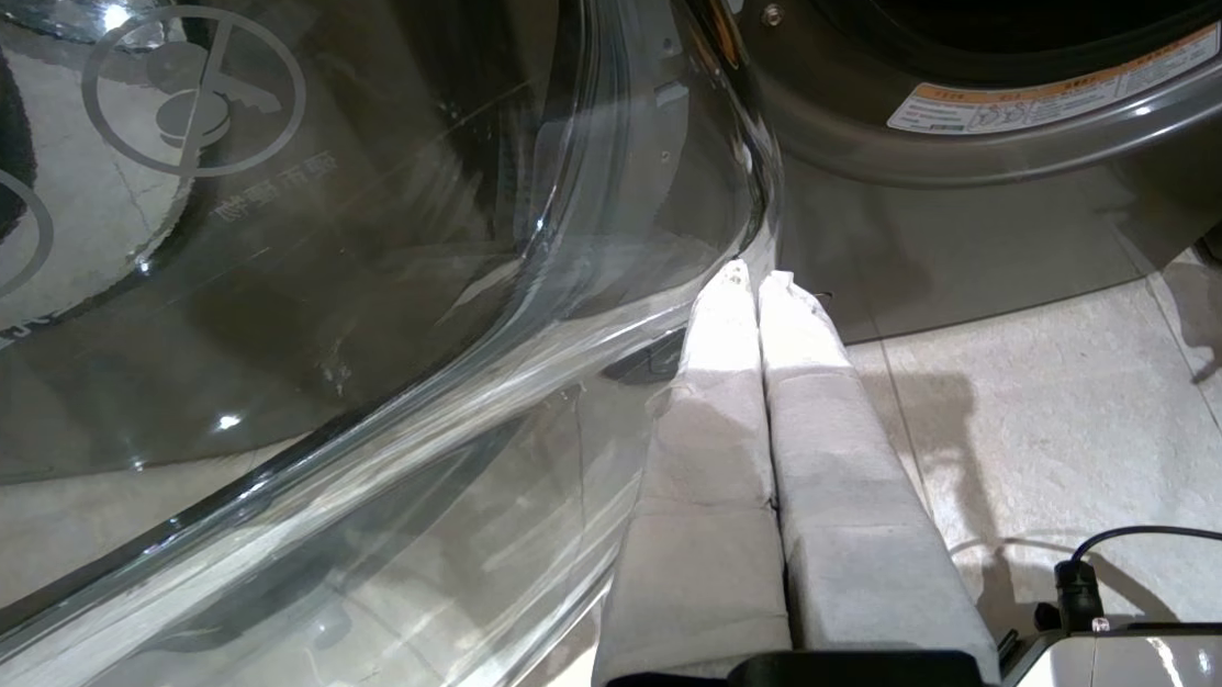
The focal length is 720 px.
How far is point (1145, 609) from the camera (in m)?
0.700
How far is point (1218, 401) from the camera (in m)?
0.792
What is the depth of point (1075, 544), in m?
0.730
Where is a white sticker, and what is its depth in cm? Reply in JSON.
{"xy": [939, 111], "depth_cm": 52.3}
